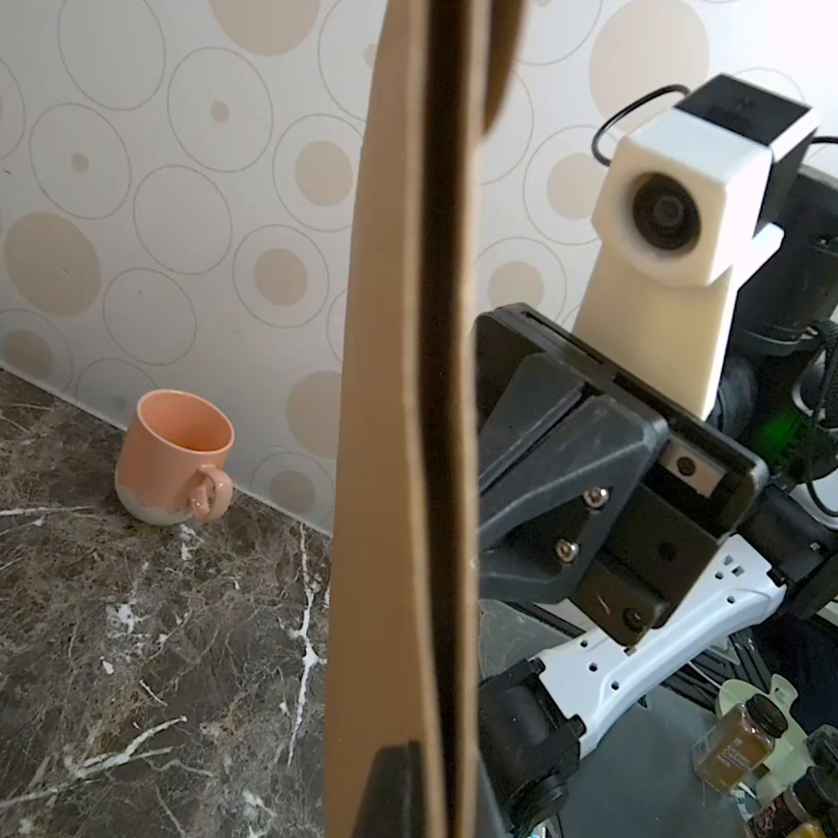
**What gripper opening do I need for the pink mug?**
3.7 inches.

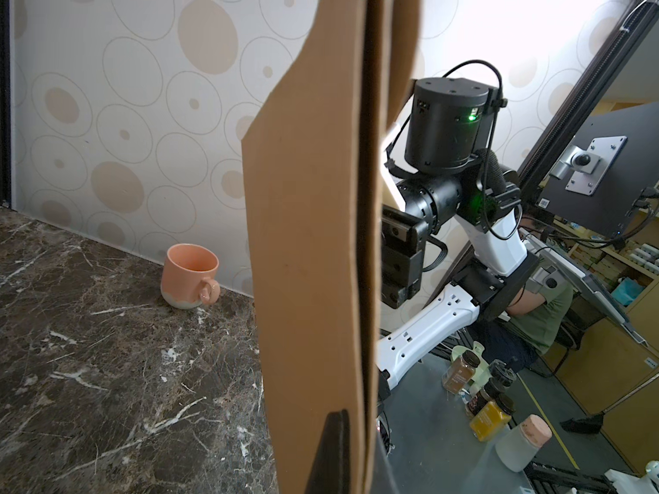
**What gripper opening do I need for the peach mug?**
3.7 inches.

